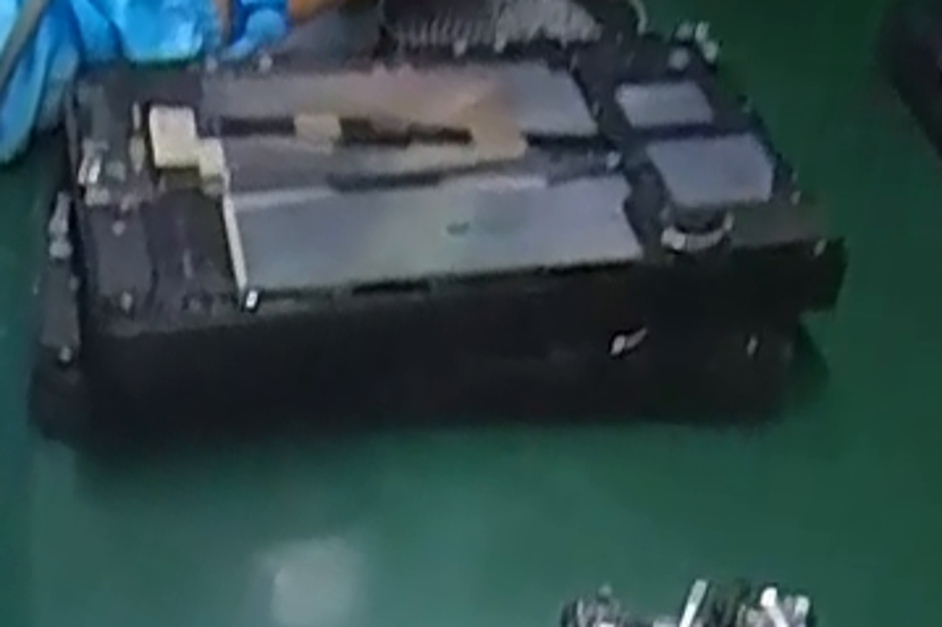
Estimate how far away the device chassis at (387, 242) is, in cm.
55.8
